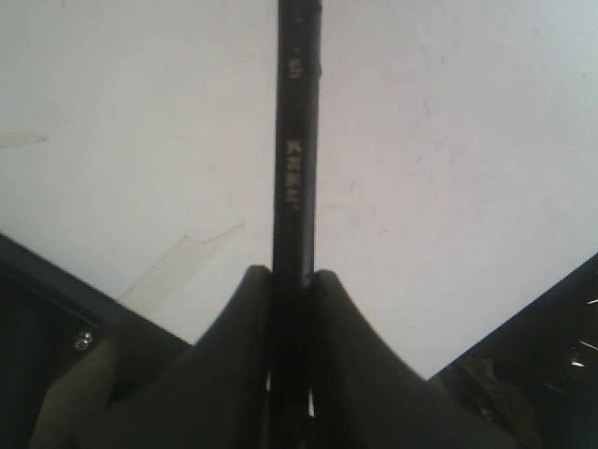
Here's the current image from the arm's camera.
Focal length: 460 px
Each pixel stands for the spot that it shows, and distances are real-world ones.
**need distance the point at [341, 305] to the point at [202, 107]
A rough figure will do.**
Roughly 15 cm

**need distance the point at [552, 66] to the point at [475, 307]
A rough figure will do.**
Roughly 16 cm

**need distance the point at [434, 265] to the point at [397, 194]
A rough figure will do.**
Roughly 6 cm

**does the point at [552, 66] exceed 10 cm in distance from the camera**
Yes

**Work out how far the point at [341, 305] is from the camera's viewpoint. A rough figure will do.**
Roughly 10 cm

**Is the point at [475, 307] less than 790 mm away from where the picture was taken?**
Yes

